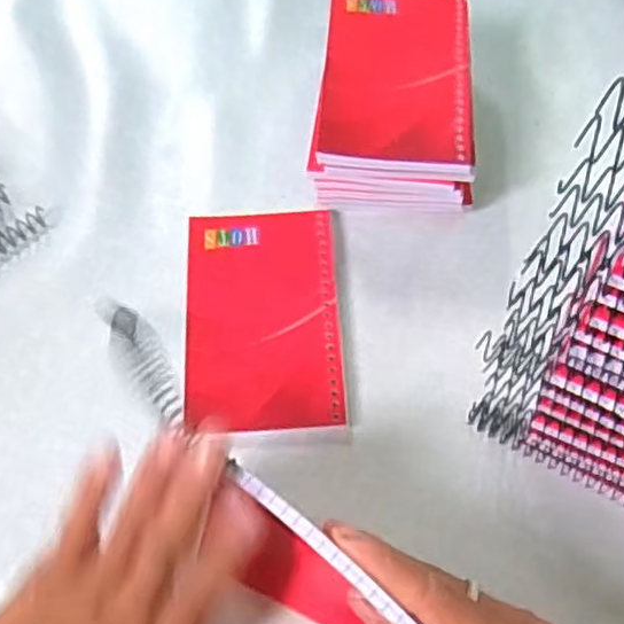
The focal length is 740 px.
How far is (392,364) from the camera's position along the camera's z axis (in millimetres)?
387

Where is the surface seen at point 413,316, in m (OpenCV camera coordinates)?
(0.055, 0.002, 0.399)

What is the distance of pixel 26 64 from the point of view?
477 mm

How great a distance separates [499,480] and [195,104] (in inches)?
11.52

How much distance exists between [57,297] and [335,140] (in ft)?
0.558

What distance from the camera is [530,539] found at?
0.337m

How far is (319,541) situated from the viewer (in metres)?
0.265

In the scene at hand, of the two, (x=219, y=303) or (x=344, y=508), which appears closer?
(x=344, y=508)

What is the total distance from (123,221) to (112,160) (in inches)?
1.85

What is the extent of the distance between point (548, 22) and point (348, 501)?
0.351 m

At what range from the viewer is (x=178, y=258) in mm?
413

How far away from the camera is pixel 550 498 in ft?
1.142

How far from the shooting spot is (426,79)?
1.347ft

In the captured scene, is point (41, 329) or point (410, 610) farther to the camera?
point (41, 329)

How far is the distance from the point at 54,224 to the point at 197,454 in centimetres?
21.6

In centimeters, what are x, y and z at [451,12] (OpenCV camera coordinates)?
(8.0, -17.2, 43.2)

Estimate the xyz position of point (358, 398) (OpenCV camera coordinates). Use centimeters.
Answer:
(2.4, 4.4, 37.6)

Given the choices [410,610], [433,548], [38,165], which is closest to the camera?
[410,610]

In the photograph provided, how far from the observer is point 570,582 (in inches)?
12.88

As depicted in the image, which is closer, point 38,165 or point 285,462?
point 285,462

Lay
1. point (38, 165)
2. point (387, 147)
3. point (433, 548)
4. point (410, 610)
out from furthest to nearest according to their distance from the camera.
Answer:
point (38, 165) → point (387, 147) → point (433, 548) → point (410, 610)

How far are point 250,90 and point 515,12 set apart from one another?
0.189 m

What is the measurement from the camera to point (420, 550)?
0.335 metres
